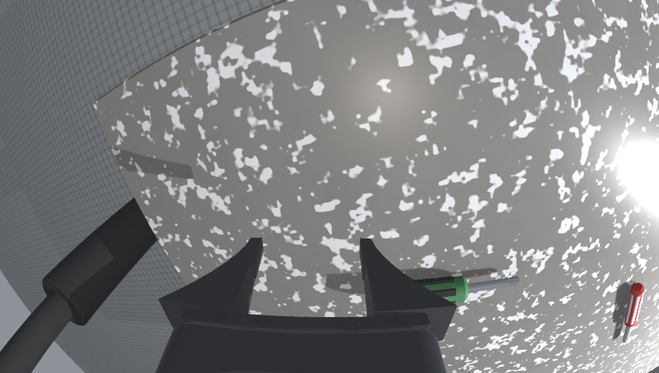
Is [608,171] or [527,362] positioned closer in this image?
[608,171]

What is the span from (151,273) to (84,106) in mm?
932

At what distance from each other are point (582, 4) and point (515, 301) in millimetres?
228

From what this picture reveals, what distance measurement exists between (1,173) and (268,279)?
8.701ft

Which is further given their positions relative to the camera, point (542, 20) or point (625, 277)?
point (625, 277)

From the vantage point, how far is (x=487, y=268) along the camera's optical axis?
203 millimetres

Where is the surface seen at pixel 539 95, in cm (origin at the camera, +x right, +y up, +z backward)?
(12.3, 5.3, -14.7)

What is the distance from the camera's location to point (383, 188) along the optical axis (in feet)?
0.607

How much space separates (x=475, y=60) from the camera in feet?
0.476

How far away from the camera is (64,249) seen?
153.1 cm

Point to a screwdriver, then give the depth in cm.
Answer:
(460, 287), 19.3 cm

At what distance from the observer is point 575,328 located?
228mm

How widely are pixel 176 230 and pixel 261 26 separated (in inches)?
6.46

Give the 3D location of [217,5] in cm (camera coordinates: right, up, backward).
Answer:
(-36.5, 59.4, -84.7)

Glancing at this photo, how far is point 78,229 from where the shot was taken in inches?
55.42

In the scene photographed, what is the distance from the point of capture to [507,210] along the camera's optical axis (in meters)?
0.181

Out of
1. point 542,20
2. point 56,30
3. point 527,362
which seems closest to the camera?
point 542,20

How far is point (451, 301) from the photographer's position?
194 millimetres
